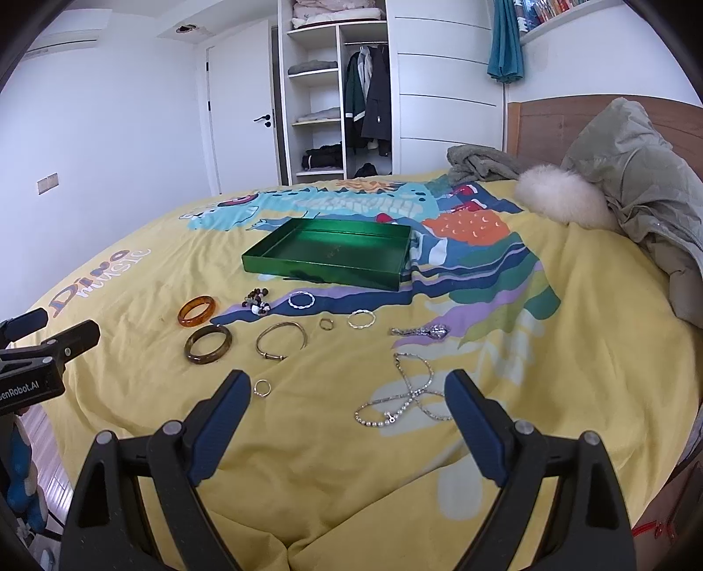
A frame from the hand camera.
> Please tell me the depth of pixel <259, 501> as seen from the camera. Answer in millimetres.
170 mm.
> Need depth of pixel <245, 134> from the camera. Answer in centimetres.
195.2 cm.
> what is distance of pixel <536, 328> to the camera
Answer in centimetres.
26.5 cm.
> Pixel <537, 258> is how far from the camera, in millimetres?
342 mm.
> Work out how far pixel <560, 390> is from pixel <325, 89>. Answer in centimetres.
239.8 cm.
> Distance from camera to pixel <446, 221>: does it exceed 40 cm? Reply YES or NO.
YES.
